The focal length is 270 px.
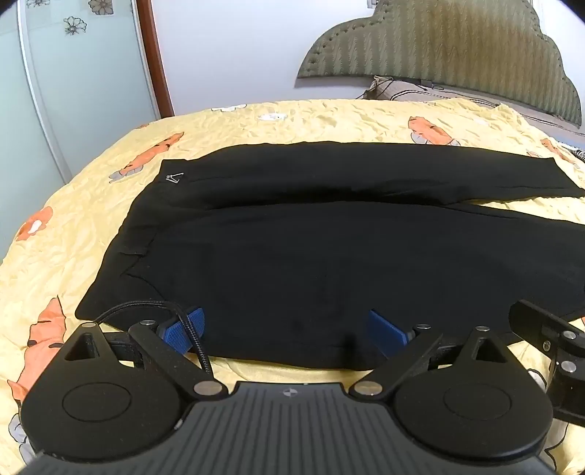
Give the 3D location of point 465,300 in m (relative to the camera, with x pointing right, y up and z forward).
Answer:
(0.129, -0.041, 0.166)

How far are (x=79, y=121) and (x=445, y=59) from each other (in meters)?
1.645

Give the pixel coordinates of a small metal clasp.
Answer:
[174,178]

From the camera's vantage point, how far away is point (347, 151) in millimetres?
336

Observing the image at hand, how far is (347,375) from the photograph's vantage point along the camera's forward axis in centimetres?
15.7

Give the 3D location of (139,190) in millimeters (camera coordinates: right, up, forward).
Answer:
(-231, 84, 371)

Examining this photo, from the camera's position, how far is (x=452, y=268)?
0.190 m

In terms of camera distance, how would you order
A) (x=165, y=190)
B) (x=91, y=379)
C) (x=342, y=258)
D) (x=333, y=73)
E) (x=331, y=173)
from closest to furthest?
1. (x=91, y=379)
2. (x=342, y=258)
3. (x=331, y=173)
4. (x=165, y=190)
5. (x=333, y=73)

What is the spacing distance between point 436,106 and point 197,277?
2.559ft

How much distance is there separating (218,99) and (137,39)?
589mm

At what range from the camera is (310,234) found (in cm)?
23.7

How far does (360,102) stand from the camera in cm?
63.5

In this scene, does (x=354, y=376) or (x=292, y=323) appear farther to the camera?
(x=292, y=323)

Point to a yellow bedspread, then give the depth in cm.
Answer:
(91, 226), 31.2 cm

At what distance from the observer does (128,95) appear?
0.972 meters

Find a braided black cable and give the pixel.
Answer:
(157, 304)

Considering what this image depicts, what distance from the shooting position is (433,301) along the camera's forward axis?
170 millimetres

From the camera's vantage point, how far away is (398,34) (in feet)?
3.057

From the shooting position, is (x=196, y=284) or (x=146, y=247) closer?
(x=196, y=284)

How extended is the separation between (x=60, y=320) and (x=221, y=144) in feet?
1.296
